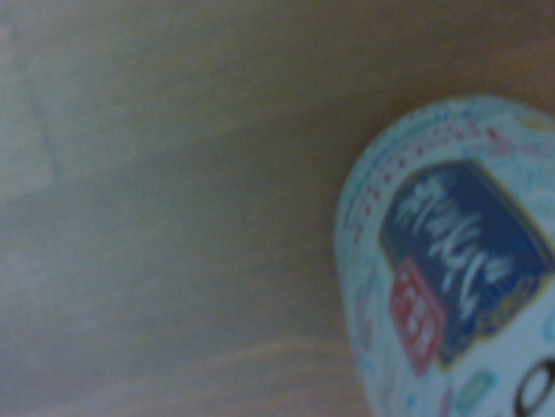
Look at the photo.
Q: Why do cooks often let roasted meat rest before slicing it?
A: Resting helps the meat keep more of its juices when it is cut.
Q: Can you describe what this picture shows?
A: A blurry view of a brownish wood-like surface with a rounded, pale patterned item at the right that carries a dark blue label and a small red panel.
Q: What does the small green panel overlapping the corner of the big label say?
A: That small panel is red, not green, and its white markings are too blurry to read.
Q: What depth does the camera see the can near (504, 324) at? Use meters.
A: 0.13 meters
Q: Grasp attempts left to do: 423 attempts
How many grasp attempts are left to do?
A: There are 423 grasp attempts left to do.
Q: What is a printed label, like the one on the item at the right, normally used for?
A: It tells people what a product is and who makes it.
